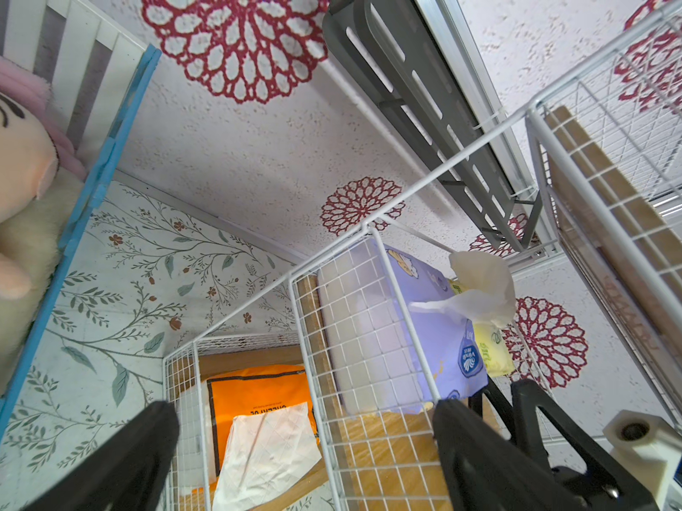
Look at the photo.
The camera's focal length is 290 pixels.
The depth at the spot at pixel (452, 487) is 0.09 m.
From the camera's viewpoint, the farther of the spot at pixel (169, 50) and the spot at pixel (148, 138) is the spot at pixel (148, 138).
From the viewpoint of this photo, the spot at pixel (56, 40) is 0.22 m away.
The distance from the camera to the spot at pixel (64, 115) is 0.25 m.
In this photo, of the spot at pixel (222, 340) and the spot at pixel (239, 236), the more distant one is the spot at pixel (239, 236).
